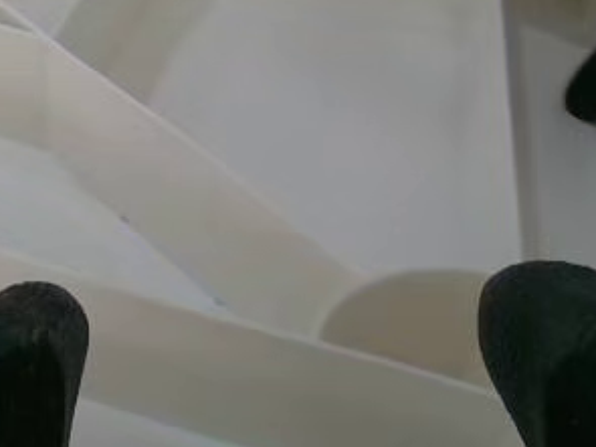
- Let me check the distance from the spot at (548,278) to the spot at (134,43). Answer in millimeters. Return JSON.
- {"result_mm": 179}
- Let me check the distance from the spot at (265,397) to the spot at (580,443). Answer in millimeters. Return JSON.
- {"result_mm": 71}
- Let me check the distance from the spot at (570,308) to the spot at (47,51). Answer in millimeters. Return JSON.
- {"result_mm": 138}
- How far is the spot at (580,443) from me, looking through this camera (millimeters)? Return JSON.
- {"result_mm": 82}
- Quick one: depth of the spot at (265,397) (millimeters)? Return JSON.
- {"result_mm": 144}
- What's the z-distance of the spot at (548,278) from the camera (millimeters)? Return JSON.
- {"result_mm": 94}
